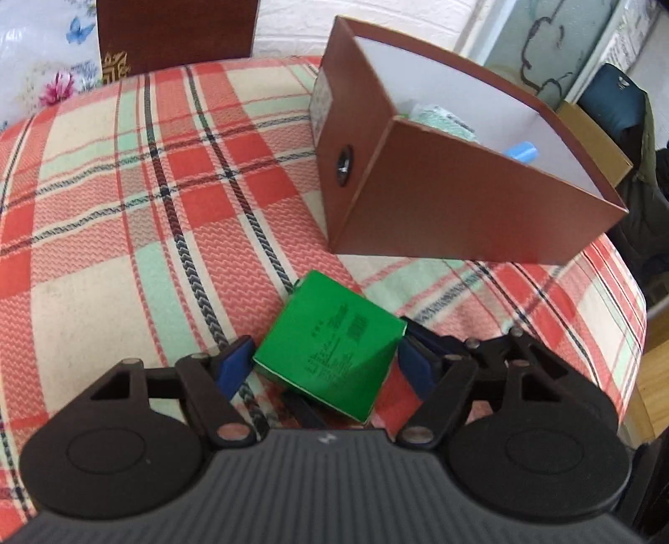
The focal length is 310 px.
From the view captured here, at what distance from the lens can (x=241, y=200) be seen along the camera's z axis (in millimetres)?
206

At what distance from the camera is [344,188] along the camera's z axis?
0.573ft

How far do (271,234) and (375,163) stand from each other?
8.7 centimetres

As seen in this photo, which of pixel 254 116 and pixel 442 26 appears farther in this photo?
pixel 442 26

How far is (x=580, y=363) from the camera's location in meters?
0.196

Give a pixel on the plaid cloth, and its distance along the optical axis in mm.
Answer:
(125, 209), 179 mm

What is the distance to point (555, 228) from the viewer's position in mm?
196

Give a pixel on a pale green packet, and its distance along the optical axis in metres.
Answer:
(444, 118), 0.244 metres

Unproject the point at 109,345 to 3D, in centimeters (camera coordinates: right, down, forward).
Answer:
(-11.3, 4.0, 13.3)

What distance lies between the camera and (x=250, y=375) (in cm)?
14.6

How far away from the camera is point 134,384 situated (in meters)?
0.074

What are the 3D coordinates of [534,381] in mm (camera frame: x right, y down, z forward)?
(64, 34, 74)

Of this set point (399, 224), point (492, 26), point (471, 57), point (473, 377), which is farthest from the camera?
point (471, 57)

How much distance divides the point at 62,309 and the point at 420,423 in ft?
0.614

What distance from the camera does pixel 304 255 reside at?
194mm

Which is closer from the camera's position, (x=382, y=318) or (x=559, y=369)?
(x=559, y=369)

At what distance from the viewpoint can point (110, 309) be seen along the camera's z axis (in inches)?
5.62

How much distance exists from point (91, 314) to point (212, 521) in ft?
0.499

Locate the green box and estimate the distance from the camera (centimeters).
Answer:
(328, 349), 13.3 centimeters

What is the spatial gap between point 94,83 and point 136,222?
0.846 feet
